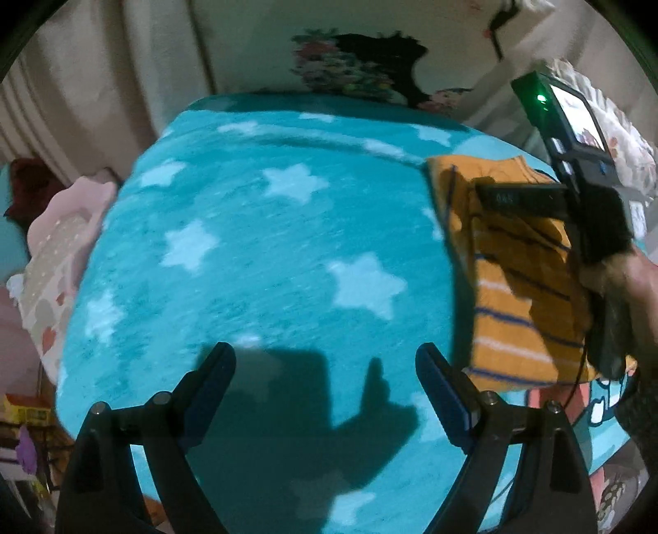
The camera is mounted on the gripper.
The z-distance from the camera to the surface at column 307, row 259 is 0.188 metres.
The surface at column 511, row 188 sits 0.121 metres from the camera.
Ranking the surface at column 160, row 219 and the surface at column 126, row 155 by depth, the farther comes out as the surface at column 126, row 155.
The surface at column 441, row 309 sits 0.176 metres from the camera.
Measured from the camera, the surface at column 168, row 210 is 0.199 metres away.
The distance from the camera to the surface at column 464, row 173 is 0.199 metres.
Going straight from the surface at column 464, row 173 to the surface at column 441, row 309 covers 0.131 metres.
